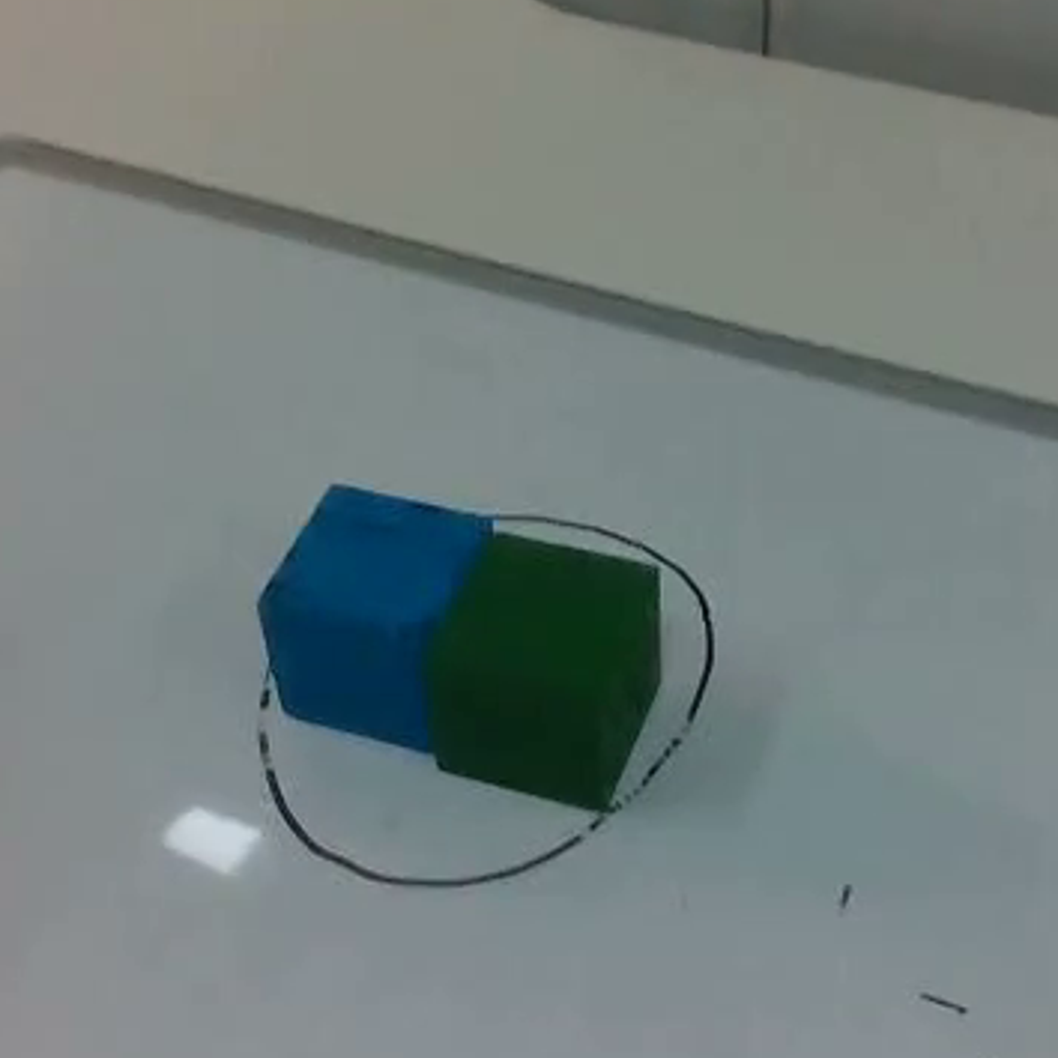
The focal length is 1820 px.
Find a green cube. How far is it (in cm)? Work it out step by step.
Position in the image: (545, 650)
Edge pixels: (513, 786), (572, 549)
Size in the image = sqrt((572 - 513)**2 + (786 - 549)**2) = 244 px
Real size ~ 6.5 cm
Distance from the camera = focal length * real size / size in the image = 1820 * 6.5 / 244 = 48.5 cm
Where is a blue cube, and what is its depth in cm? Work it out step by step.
Position in the image: (372, 572)
Edge pixels: (330, 724), (394, 497)
Size in the image = sqrt((394 - 330)**2 + (724 - 497)**2) = 236 px
Real size ~ 6.5 cm
Distance from the camera = focal length * real size / size in the image = 1820 * 6.5 / 236 = 50.1 cm
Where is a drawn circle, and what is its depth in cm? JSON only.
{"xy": [267, 706], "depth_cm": 51.4}
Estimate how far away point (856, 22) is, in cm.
77.8
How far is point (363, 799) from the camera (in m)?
0.489
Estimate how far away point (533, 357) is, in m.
0.623
